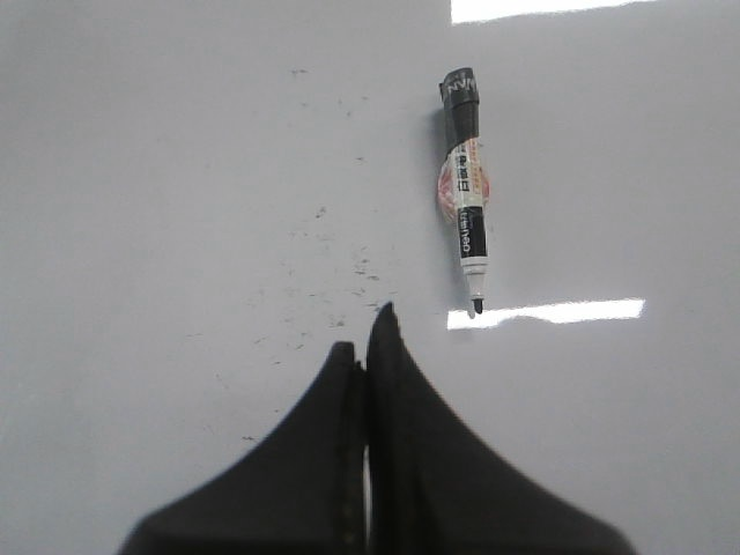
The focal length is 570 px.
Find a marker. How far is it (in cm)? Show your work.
Location: (458, 89)
Endpoints: (457, 70), (479, 314)
Size in pixels = sqrt((479 - 457)**2 + (314 - 70)**2) = 245 px
True size ~ 13.7 cm
Depth = focal length * true size / size in pixels = 570 * 13.7 / 245 = 31.9 cm
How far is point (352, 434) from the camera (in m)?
0.089
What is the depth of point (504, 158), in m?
0.339
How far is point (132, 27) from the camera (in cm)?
36.9
